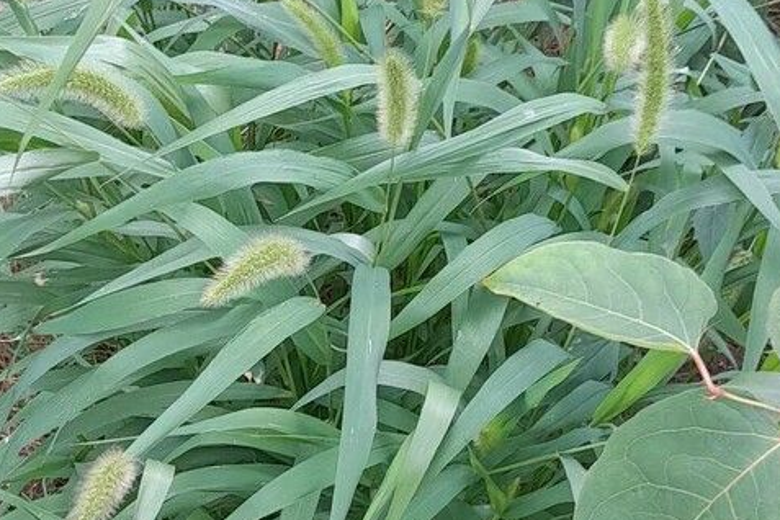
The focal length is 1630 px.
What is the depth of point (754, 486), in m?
0.643
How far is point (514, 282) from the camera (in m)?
0.675
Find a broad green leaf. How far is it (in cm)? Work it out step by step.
Position in the image: (612, 293)
Edges: (499, 268), (712, 316)
Apparent size = sqrt((712 - 499)**2 + (316 - 268)**2) = 218 px
Real size ~ 9.0 cm
Distance = focal length * real size / apparent size = 1630 * 9.0 / 218 = 67.3 cm
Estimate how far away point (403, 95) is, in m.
0.882
